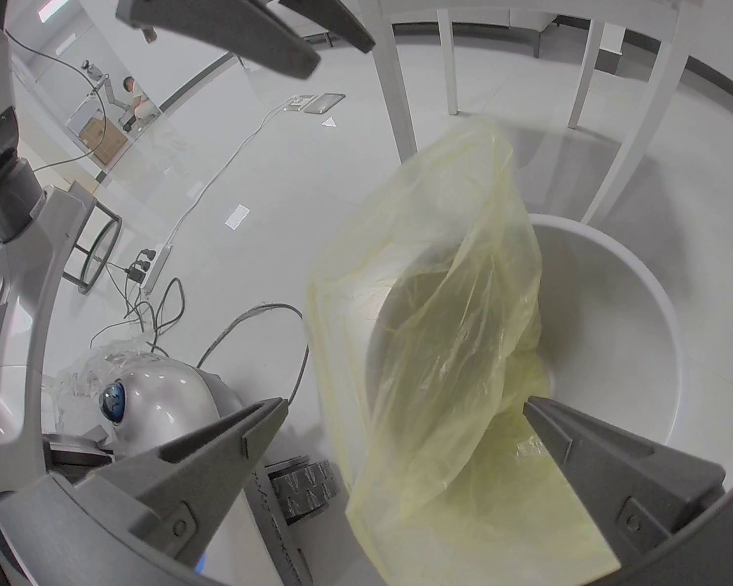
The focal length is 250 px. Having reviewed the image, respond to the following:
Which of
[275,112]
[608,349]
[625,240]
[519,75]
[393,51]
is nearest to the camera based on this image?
[608,349]

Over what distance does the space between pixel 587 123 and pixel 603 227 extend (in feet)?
1.25

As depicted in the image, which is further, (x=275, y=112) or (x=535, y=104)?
(x=275, y=112)

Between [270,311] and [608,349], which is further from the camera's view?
[270,311]

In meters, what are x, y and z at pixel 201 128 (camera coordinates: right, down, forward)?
(-0.999, -0.926, 1.201)

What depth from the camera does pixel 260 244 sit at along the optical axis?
61.1 centimetres

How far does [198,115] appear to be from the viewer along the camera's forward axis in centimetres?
139.5

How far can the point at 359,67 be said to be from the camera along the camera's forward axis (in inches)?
35.84

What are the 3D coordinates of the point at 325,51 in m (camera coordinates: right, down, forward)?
(-0.310, -1.475, 1.193)

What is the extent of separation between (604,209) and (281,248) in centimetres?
64.9

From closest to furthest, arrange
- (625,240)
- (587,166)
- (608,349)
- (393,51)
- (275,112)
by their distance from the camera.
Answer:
(608,349) → (393,51) → (625,240) → (587,166) → (275,112)

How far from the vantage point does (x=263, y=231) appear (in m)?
0.63

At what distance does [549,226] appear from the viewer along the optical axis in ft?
0.53

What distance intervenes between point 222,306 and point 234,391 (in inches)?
8.04

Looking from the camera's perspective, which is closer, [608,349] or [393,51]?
[608,349]

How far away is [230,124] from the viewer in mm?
1049

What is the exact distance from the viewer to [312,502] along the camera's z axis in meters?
0.26

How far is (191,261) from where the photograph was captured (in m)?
0.69

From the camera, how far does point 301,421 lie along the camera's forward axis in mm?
414

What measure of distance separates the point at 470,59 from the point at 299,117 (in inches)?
28.18

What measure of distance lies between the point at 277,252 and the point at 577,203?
664 millimetres

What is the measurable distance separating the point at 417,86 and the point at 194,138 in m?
1.26

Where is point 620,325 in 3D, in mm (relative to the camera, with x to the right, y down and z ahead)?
(208, 31, 148)
